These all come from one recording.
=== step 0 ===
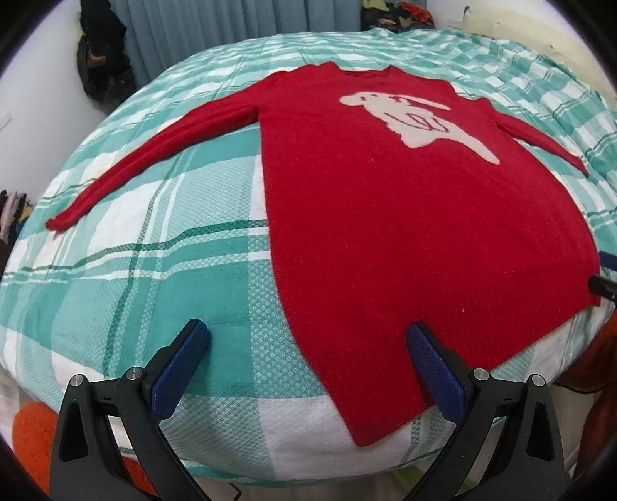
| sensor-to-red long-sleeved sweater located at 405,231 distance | 12.5 centimeters |
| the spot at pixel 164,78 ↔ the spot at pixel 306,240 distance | 91.2 centimeters |
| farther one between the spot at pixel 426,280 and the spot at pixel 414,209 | the spot at pixel 414,209 |
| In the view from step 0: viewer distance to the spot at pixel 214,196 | 15.6 centimeters |
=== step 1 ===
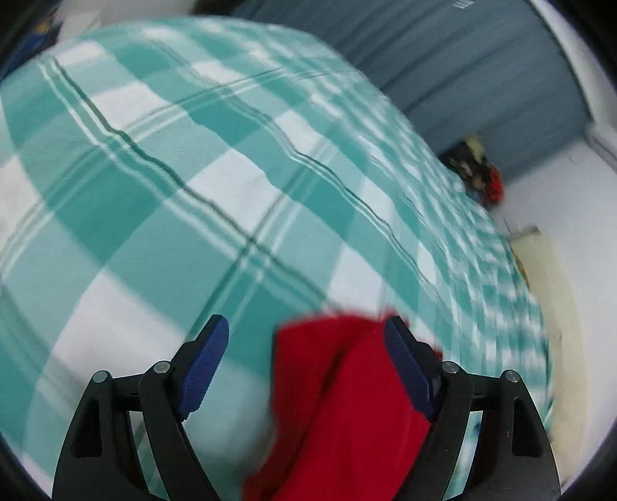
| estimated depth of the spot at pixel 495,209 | 168.8 centimeters |
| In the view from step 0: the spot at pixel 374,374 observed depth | 9.3 centimeters |
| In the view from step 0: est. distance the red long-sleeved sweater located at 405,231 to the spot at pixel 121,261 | 18.8 centimeters |
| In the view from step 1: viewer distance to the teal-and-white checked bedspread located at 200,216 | 17.9 centimeters |
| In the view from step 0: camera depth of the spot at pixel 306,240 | 12.5 centimeters |
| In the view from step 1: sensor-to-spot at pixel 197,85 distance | 23.3 centimeters |
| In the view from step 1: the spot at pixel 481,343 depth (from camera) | 54.2 centimeters |
